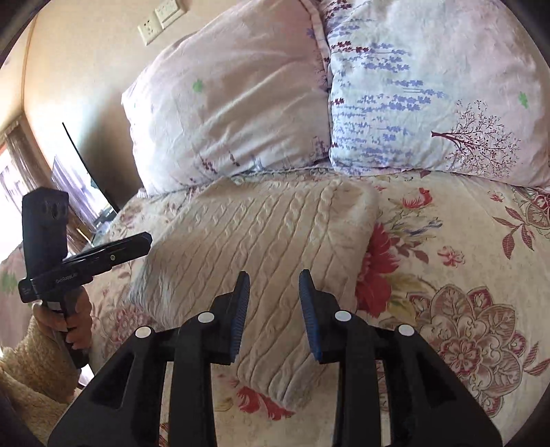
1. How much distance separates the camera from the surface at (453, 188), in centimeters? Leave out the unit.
19.9
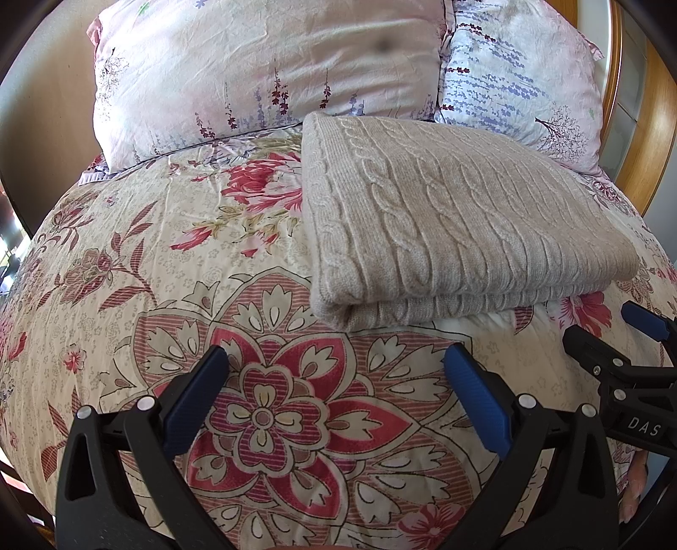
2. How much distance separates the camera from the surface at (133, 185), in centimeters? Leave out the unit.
23.2
